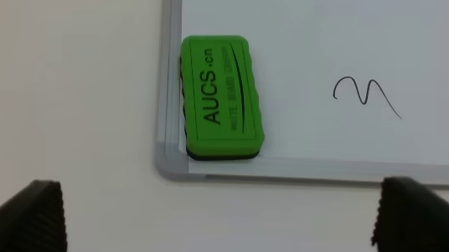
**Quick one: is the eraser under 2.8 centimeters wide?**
no

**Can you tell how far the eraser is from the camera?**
It's about 40.2 centimeters away.

